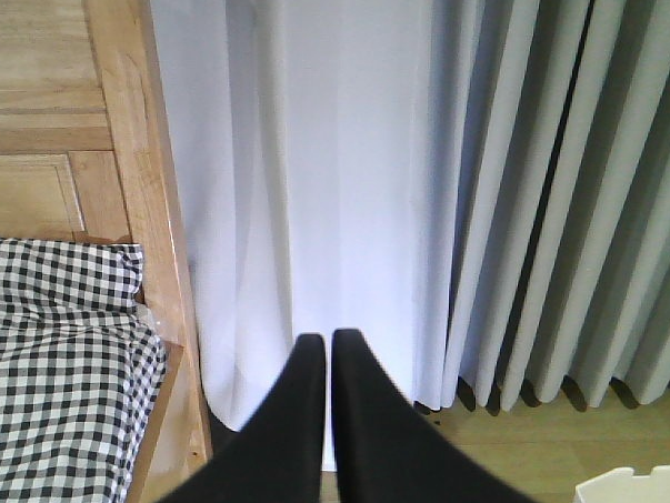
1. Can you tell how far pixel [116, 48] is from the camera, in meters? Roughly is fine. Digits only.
0.69
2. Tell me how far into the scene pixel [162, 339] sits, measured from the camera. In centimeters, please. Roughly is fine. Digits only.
90
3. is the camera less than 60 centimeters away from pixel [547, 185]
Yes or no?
No
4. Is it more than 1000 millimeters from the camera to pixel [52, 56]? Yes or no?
No
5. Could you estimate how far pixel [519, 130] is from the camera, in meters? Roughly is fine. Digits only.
1.02
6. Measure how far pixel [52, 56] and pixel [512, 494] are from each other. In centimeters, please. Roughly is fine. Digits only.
78
